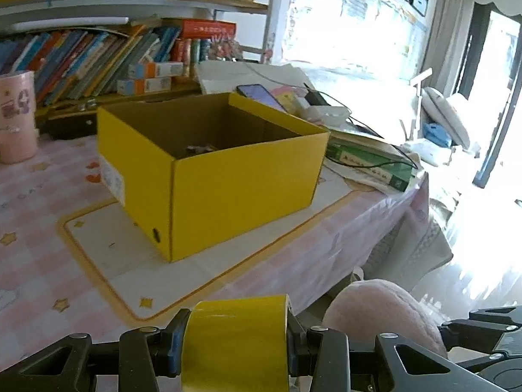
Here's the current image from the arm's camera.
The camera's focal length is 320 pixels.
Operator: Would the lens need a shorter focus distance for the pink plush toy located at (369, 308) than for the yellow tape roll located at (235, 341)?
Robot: no
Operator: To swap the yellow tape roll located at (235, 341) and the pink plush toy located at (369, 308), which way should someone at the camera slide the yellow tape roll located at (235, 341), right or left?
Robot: right
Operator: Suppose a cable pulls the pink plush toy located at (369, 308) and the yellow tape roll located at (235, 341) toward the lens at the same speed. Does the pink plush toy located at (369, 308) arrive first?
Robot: no
